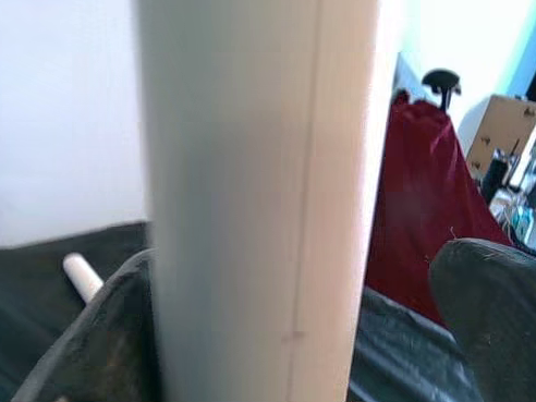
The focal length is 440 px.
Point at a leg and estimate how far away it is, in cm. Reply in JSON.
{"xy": [260, 256], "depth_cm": 5.6}
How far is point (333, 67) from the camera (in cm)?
5.0
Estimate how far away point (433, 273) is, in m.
0.10
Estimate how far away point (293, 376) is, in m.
0.06
